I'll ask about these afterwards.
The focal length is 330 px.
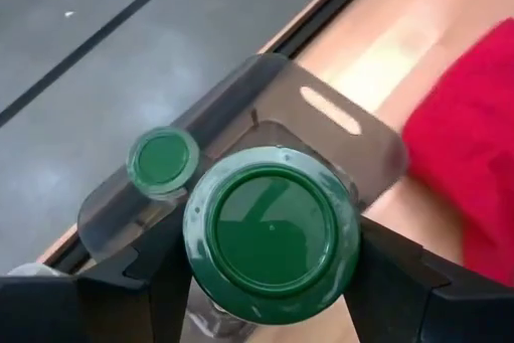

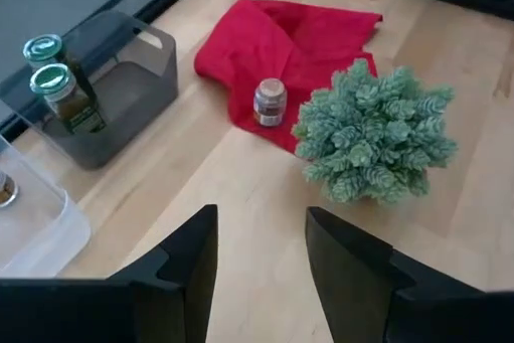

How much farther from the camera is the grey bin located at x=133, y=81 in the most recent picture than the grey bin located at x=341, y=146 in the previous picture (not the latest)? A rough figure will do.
0.19 m

